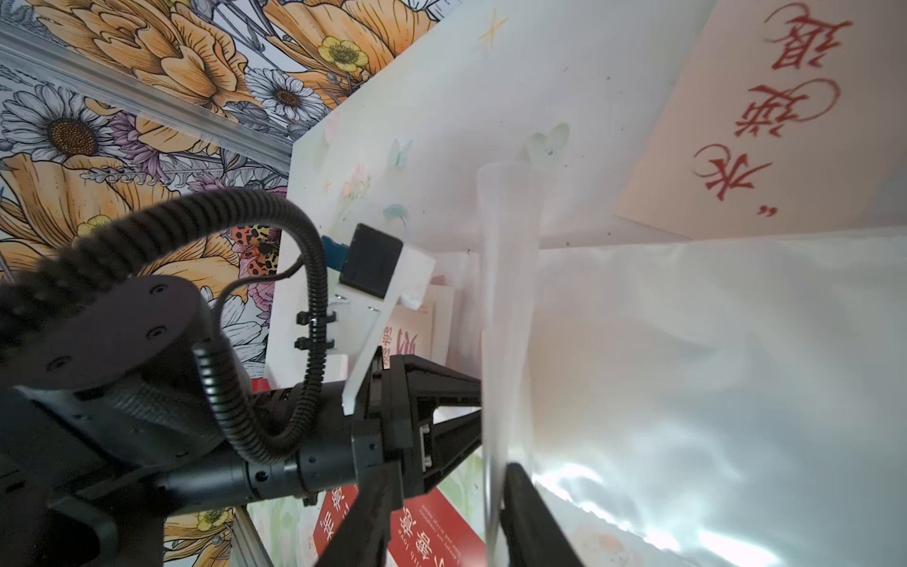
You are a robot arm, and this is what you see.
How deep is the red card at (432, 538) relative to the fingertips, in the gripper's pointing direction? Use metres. 0.095 metres
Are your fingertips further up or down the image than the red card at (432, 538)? up
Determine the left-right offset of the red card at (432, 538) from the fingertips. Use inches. left: 0.5 inches
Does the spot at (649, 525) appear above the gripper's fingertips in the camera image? no
